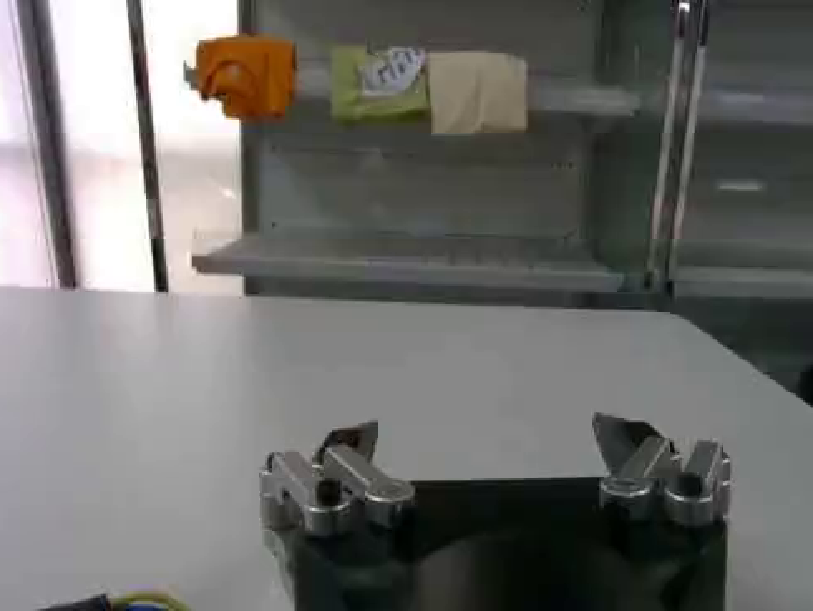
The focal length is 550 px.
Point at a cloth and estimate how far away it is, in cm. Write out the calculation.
Pixel: (477, 82)
Edges: (430, 92), (526, 92)
Span in the image = 526 - 430 = 96 px
True span ≈ 18.7 cm
Depth = focal length * true span / span in the image = 550 * 18.7 / 96 = 107.1 cm
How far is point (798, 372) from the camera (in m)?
1.597
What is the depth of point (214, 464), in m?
0.295
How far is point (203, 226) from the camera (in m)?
1.686
